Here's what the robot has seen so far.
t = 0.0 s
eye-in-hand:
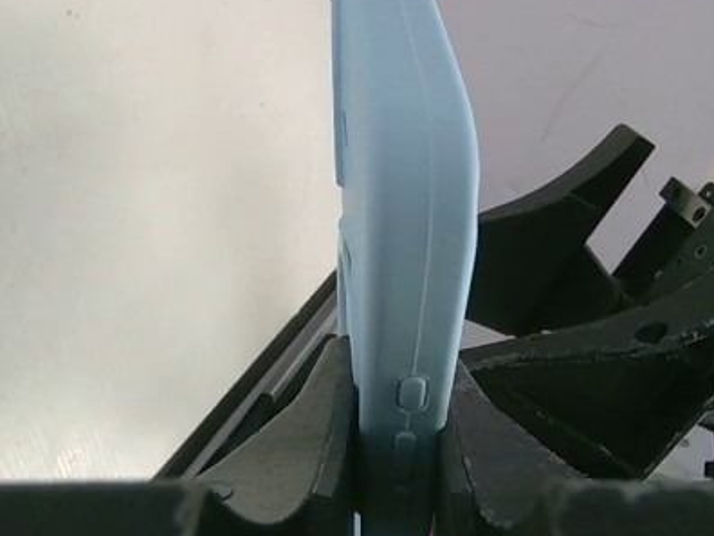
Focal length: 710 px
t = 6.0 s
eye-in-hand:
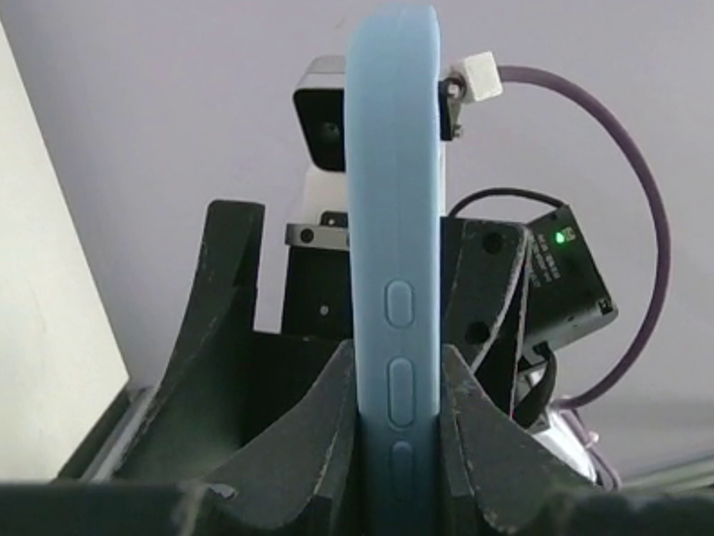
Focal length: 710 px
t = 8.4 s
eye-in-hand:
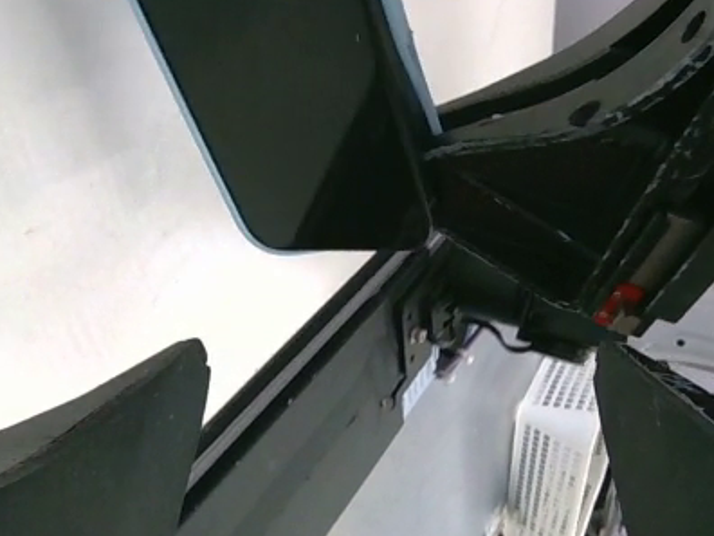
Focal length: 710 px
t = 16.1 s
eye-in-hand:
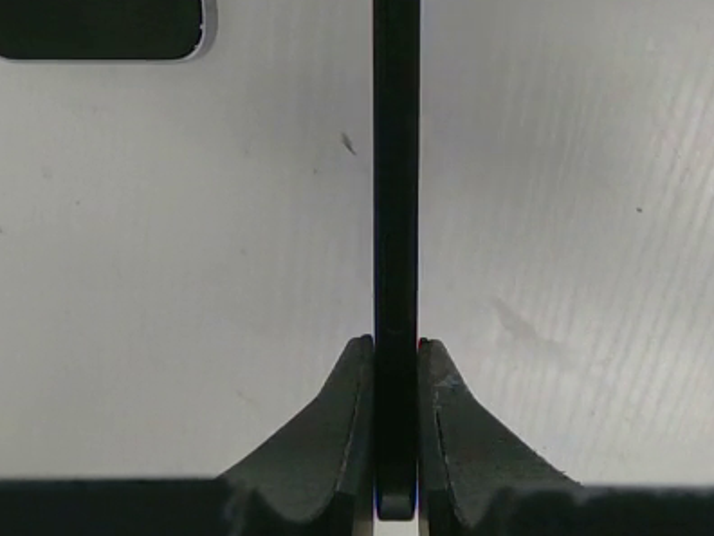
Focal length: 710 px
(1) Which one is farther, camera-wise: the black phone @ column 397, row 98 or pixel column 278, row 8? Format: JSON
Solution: {"value": "pixel column 278, row 8"}
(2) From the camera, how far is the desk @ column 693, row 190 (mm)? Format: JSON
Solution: {"value_mm": 192}
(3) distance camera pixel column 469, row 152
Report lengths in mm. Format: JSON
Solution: {"value_mm": 204}
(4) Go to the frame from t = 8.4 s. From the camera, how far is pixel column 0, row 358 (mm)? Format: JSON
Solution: {"value_mm": 239}
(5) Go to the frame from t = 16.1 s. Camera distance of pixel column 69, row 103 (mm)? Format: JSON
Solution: {"value_mm": 230}
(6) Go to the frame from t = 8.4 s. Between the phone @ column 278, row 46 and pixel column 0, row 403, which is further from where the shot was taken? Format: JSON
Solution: {"value": "pixel column 0, row 403"}
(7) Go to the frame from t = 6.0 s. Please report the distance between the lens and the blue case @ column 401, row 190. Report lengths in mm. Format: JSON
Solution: {"value_mm": 85}
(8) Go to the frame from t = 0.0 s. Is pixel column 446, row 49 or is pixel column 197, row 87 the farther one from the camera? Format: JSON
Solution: {"value": "pixel column 197, row 87"}
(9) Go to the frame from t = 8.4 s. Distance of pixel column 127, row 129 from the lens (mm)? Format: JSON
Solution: {"value_mm": 261}
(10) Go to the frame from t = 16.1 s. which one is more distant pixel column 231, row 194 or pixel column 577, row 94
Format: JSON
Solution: {"value": "pixel column 231, row 194"}
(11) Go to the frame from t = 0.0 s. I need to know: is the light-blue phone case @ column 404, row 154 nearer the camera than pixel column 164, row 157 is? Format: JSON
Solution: {"value": true}
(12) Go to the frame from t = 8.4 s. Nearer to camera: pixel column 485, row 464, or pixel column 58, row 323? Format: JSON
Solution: {"value": "pixel column 58, row 323"}
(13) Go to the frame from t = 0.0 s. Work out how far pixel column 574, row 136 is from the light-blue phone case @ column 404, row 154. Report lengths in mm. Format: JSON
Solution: {"value_mm": 725}
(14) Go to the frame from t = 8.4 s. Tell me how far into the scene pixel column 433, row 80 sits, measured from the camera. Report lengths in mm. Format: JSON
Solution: {"value_mm": 470}
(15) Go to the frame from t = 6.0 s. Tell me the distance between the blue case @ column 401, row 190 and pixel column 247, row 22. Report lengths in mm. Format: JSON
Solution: {"value_mm": 744}
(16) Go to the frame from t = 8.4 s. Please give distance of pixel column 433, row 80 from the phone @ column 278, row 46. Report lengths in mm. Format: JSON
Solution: {"value_mm": 293}
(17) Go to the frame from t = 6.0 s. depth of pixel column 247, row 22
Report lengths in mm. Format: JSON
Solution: {"value_mm": 773}
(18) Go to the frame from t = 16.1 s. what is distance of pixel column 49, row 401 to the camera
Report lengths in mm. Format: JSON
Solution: {"value_mm": 269}
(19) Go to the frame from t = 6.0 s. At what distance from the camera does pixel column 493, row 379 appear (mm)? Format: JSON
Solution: {"value_mm": 239}
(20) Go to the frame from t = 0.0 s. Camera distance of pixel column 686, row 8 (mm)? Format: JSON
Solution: {"value_mm": 669}
